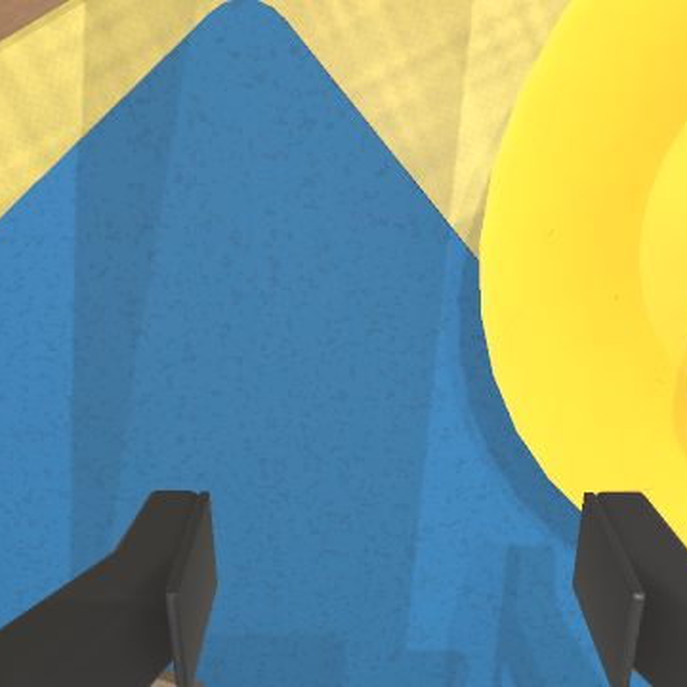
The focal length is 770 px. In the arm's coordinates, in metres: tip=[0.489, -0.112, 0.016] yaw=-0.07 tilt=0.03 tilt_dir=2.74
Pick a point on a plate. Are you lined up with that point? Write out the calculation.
Plate: pixel (653, 222)
Where the gripper would land: (391, 415)
Offset right in the picture ≈ 0.052 m
Offset up in the picture ≈ 0.046 m
Picture right, in the arm's axes = (cos(yaw), sin(yaw)) = (cos(-0.07), sin(-0.07)) = (0.998, -0.070)
Picture up, in the arm's axes = (-sin(yaw), cos(yaw)) = (0.070, 0.998)
Move = offset right · picture right + offset up · picture up = 0.052 · (0.998, -0.070) + 0.046 · (0.070, 0.998) = (0.055, 0.042) m
New position = tip + move = (0.489, -0.112) + (0.055, 0.042) = (0.544, -0.070) m
Distance to move = √(0.055² + 0.042²) = 0.069 m
Lined up (within 0.02 m)? 0.069 ≥ 0.02, so no
